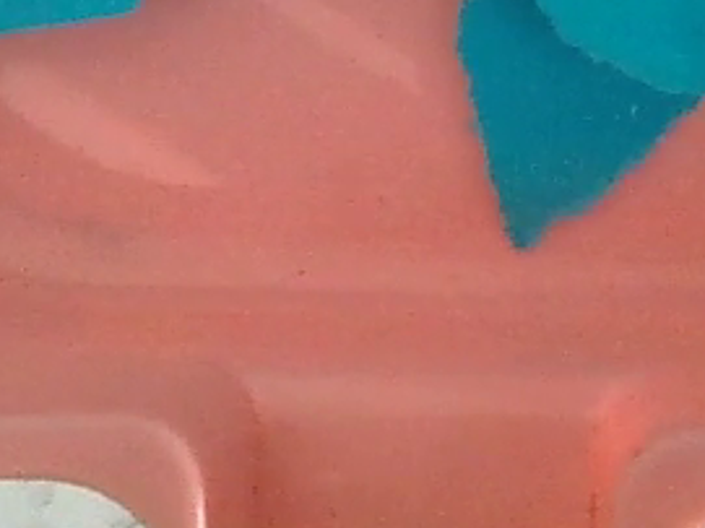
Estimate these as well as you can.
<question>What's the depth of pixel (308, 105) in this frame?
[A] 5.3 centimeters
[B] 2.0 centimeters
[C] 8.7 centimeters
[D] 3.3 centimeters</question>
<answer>C</answer>
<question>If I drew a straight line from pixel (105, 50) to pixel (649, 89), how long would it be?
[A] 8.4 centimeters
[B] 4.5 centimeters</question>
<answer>B</answer>
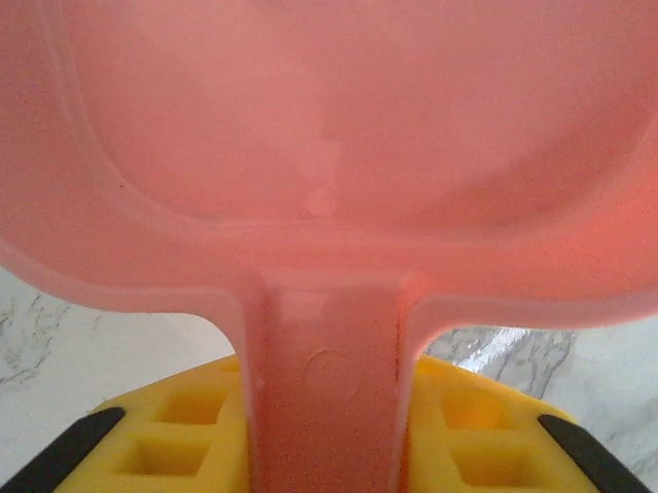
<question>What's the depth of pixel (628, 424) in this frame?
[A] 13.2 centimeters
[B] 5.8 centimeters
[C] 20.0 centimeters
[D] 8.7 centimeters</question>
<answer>C</answer>
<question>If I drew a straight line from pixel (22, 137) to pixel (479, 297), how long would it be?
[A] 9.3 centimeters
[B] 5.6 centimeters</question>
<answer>A</answer>
